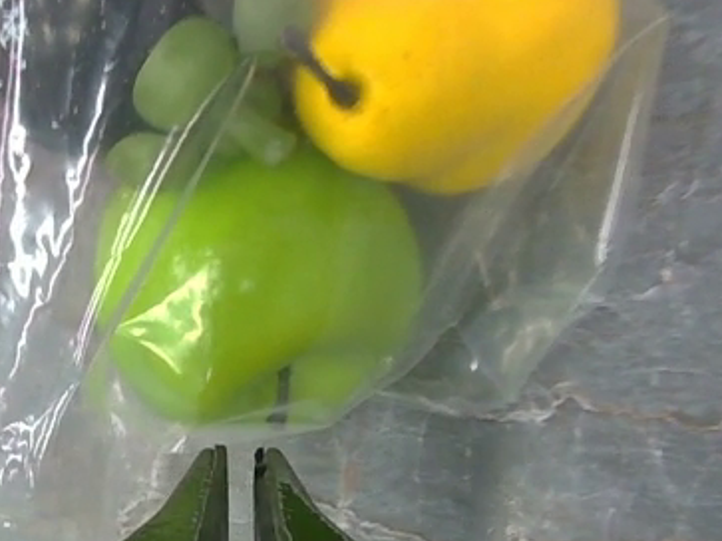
Prompt: If the image were wrongly displayed as its mirror image, which way would one look from the green fruit at [259, 289] to find the yellow fruit at [458, 20], right or left?
(A) left (B) right
Response: A

Prompt: From the camera's view, which side of the green fruit at [259, 289] faces away from the yellow fruit at [458, 20], right or left, so a sideways reach there won't hit the yellow fruit at [458, 20]?
(A) right (B) left
Response: B

